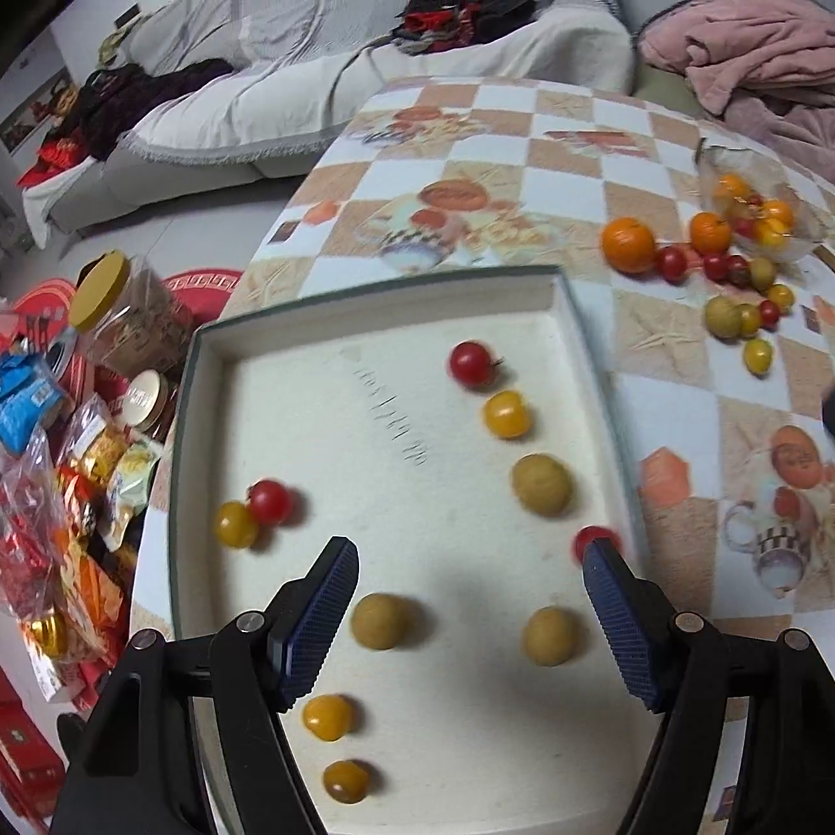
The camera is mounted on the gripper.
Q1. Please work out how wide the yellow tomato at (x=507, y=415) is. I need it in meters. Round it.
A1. 0.02 meters

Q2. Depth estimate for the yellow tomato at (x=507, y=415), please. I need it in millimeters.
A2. 178 millimeters

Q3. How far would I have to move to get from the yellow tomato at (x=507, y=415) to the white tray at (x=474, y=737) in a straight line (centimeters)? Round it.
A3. 15 centimeters

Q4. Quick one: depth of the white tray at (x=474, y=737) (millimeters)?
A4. 143 millimeters

